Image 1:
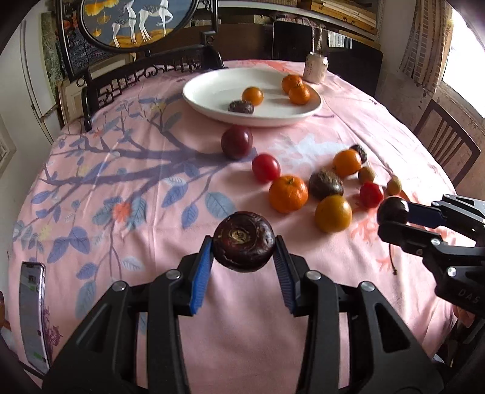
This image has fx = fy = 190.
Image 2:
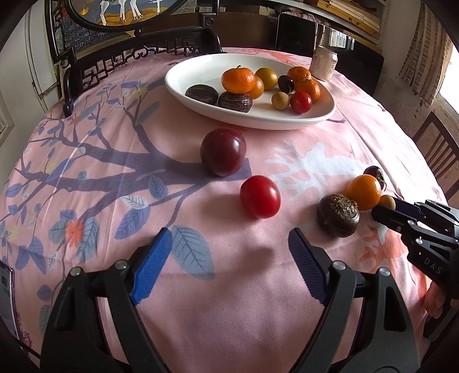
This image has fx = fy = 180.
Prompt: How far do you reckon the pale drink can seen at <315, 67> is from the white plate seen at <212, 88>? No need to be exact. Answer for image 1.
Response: Approx. 30 centimetres

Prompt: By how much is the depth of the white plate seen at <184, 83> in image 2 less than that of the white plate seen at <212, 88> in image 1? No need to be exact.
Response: 11 centimetres

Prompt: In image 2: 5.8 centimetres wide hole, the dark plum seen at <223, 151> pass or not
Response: Yep

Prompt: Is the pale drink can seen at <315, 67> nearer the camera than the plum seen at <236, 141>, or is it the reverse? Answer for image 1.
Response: The plum

